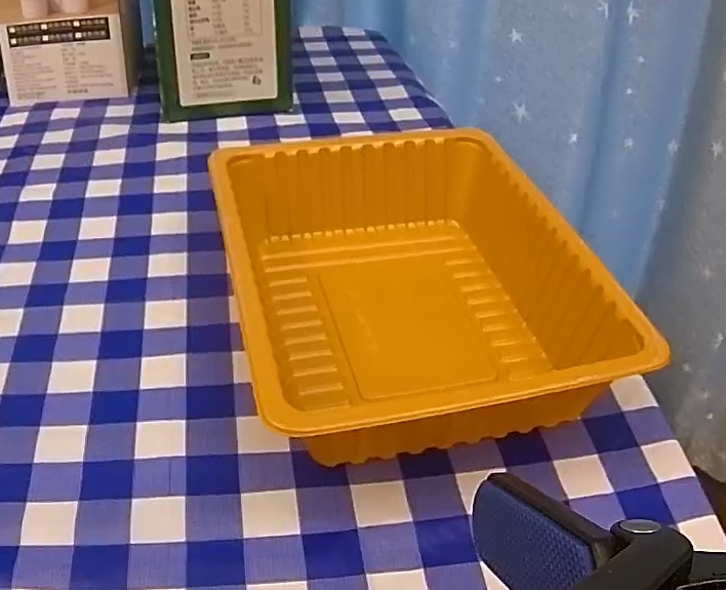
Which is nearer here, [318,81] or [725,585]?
[725,585]

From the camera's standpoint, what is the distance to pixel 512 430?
16.10 inches

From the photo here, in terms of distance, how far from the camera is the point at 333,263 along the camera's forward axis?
1.763ft

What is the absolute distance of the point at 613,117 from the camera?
106.6 centimetres

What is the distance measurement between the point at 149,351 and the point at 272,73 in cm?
34.6

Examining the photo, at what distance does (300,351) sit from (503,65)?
694 mm

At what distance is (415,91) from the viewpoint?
0.78 m

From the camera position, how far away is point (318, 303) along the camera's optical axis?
50.3 cm

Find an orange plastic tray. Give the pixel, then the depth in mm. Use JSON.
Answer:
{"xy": [441, 410], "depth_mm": 347}

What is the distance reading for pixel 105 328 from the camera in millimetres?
469

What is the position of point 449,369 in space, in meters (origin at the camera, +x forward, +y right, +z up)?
(0.461, 0.053, -0.045)

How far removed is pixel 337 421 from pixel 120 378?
0.541ft

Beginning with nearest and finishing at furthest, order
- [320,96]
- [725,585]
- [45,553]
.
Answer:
[725,585], [45,553], [320,96]

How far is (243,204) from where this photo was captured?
21.06 inches

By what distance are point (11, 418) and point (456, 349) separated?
269mm

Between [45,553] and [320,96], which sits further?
[320,96]

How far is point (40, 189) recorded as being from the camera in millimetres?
595

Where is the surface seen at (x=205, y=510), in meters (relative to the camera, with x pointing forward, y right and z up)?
(0.365, -0.076, -0.107)
